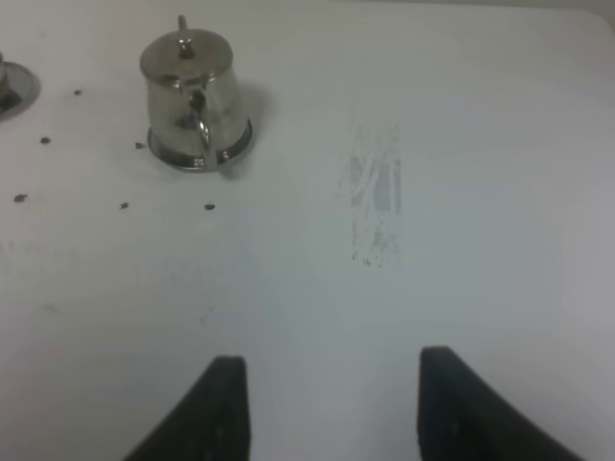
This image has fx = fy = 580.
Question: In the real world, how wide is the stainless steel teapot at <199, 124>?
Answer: 7.2 cm

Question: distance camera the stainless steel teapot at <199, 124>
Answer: 47.3 cm

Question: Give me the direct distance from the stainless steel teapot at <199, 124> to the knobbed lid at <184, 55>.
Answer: 5.4 cm

